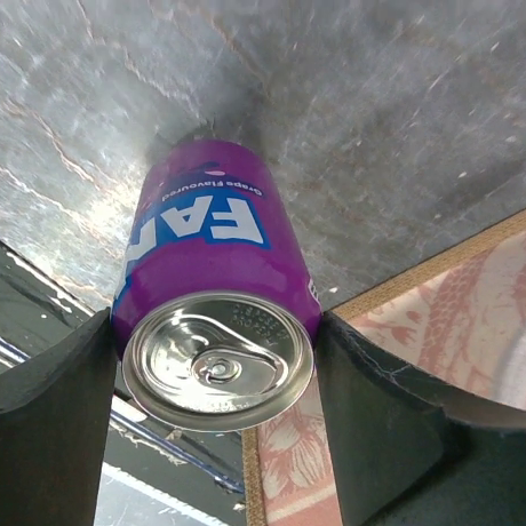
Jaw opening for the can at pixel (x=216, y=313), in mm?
58 mm
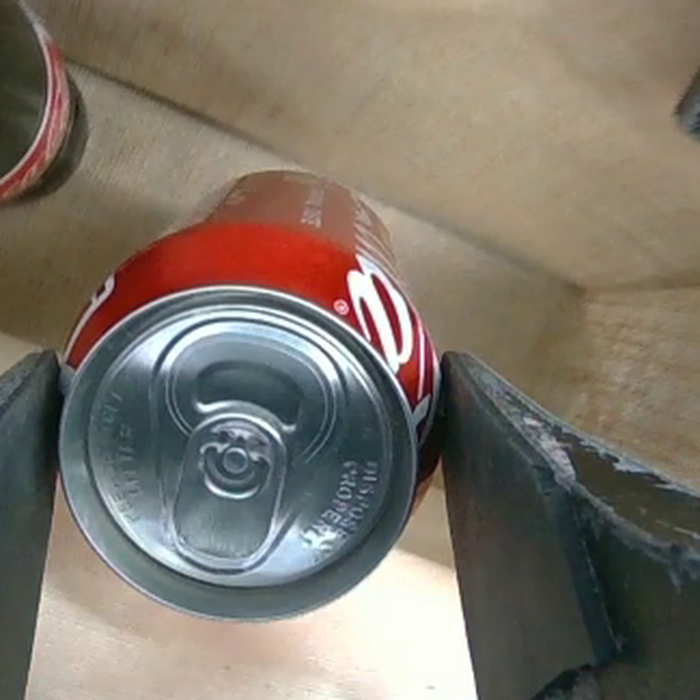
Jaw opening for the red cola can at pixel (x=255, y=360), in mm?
61 mm
